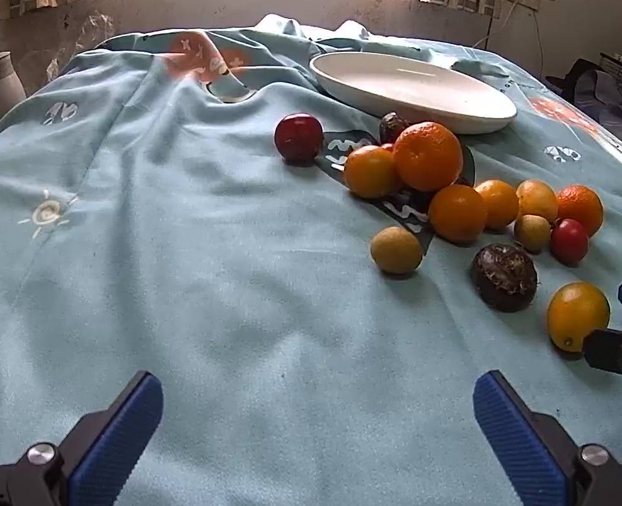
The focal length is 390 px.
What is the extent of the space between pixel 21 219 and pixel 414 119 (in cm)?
34.4

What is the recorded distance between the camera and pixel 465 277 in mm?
217

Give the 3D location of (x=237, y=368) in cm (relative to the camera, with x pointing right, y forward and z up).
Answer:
(-3.2, 15.9, -5.0)

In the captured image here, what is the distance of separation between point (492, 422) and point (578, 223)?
0.21 m

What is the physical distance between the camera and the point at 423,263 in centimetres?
22.4

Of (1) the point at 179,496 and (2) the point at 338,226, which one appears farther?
(2) the point at 338,226

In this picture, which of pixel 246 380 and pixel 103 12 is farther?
pixel 103 12

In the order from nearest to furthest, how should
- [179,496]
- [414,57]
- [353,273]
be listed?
[179,496] → [353,273] → [414,57]

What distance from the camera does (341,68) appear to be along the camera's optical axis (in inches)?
18.82

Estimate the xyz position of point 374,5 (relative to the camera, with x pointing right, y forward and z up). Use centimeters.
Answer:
(20.7, 109.5, 82.9)

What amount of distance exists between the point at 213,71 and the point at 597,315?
443 mm

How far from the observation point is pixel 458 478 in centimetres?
12.0

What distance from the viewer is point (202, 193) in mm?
257

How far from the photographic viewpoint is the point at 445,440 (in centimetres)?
13.5

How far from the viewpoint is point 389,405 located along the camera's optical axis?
0.15m

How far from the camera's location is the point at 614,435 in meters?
0.13

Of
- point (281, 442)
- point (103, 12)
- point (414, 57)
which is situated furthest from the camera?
point (103, 12)

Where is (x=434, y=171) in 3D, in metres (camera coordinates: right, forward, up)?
(0.077, 0.232, 0.051)

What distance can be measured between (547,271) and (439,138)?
117 mm

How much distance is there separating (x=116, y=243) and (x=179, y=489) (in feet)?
0.49

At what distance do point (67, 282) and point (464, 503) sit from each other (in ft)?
0.71

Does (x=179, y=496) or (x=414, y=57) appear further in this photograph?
(x=414, y=57)

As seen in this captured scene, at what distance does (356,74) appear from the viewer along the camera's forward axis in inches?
19.18
